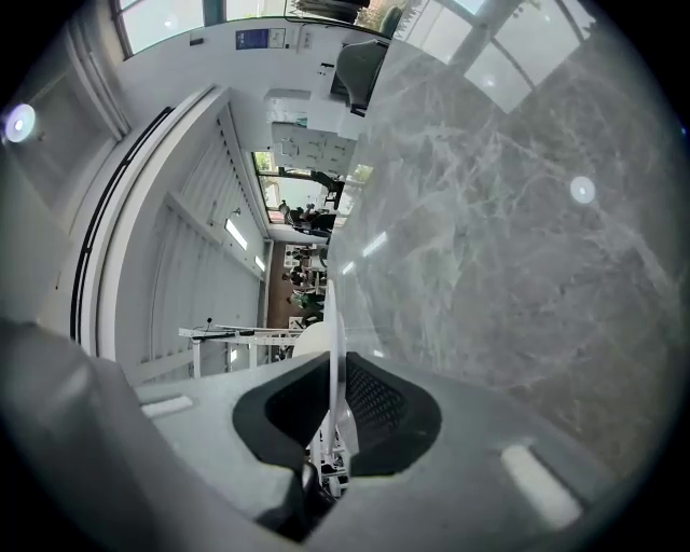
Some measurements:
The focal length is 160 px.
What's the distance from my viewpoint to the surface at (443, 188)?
10.0 cm, roughly.

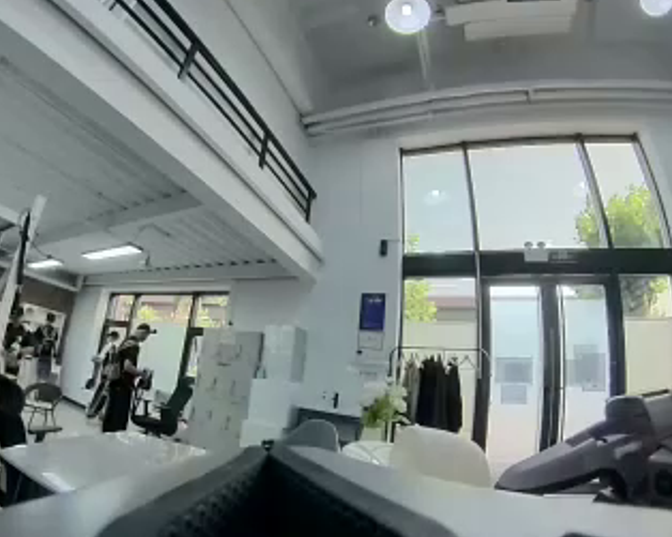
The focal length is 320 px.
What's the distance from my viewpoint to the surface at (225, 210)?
262.0 cm, roughly.

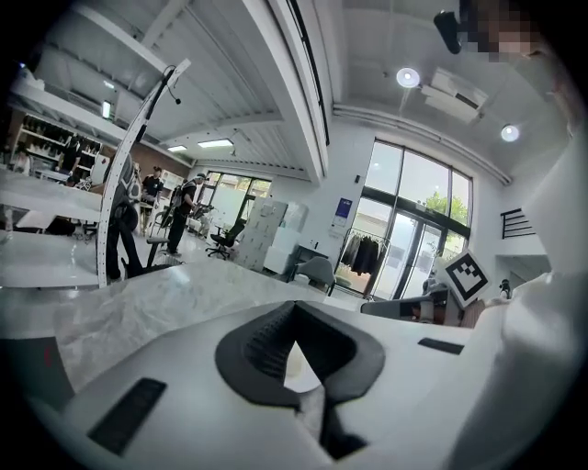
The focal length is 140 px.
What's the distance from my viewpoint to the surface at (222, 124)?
207.6 cm, roughly.

